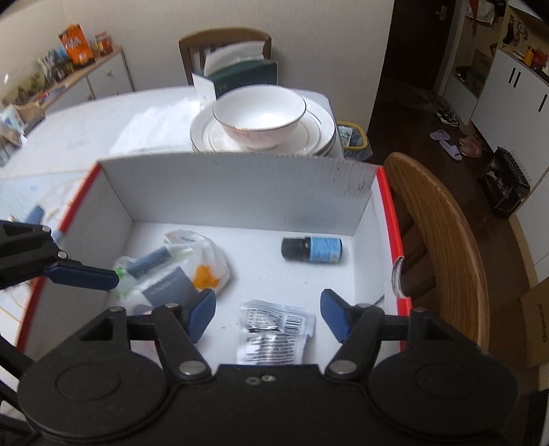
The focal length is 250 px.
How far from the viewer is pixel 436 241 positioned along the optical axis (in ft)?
0.973

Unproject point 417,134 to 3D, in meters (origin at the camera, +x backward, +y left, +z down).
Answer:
(-1.655, -1.163, -0.788)

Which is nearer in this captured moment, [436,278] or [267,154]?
[267,154]

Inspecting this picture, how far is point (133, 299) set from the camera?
205 millimetres

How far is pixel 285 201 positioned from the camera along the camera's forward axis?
0.250 m

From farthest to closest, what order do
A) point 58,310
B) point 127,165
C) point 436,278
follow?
point 436,278 > point 127,165 > point 58,310

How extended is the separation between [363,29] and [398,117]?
1.210 m

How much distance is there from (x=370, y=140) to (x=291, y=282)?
1643 mm

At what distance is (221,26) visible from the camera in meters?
0.841

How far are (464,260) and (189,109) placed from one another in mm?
520

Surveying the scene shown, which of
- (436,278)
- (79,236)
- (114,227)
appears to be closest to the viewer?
(79,236)

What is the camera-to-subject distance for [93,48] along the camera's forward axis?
767 mm

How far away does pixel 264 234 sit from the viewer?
28.9cm

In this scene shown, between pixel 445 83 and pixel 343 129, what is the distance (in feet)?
6.452

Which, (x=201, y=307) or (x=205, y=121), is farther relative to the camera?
(x=205, y=121)

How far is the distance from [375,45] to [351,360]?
48.67 inches

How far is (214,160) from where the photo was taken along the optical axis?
0.215 m

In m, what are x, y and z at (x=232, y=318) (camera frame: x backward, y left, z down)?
(-0.239, 0.036, 0.081)

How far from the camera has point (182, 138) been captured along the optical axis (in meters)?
0.400

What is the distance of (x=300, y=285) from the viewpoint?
256mm

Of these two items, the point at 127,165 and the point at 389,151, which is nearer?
the point at 127,165

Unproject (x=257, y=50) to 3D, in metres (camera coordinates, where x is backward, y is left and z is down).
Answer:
(-0.416, 0.022, -0.367)

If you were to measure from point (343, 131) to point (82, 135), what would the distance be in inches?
45.29
